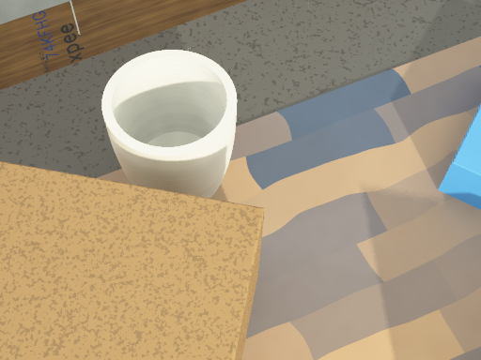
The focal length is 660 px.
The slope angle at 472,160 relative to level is 0°.
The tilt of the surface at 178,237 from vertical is 90°.
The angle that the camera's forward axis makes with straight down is 32°.
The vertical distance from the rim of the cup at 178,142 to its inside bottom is 4.6 cm.
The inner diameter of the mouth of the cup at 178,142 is 4.4 cm.
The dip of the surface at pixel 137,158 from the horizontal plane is 89°.
